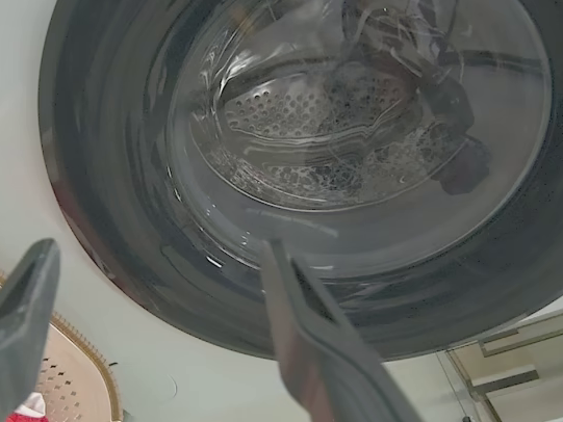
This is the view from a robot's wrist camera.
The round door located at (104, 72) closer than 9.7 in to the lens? nope
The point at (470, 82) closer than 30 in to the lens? yep
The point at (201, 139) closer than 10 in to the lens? nope
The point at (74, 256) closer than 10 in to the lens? nope
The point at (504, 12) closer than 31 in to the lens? yep
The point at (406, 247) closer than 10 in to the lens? nope
